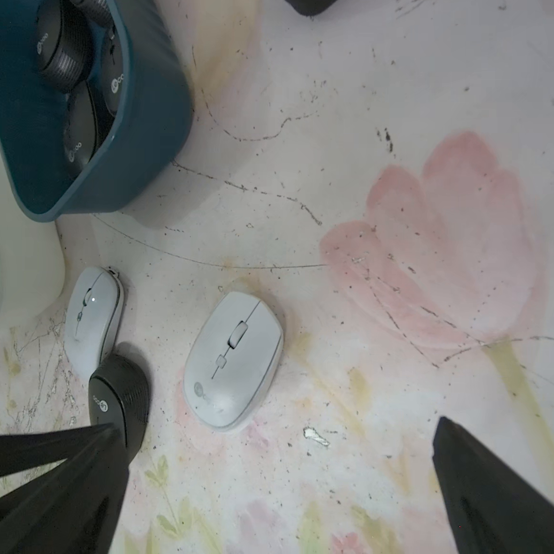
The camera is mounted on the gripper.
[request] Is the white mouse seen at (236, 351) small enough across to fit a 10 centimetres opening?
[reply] yes
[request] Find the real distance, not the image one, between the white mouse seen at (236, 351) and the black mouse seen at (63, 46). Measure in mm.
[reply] 282 millimetres
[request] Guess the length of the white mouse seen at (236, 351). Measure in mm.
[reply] 88 millimetres
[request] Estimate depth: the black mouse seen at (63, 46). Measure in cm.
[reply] 27.5 centimetres
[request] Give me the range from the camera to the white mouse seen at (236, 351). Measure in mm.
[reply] 210 millimetres
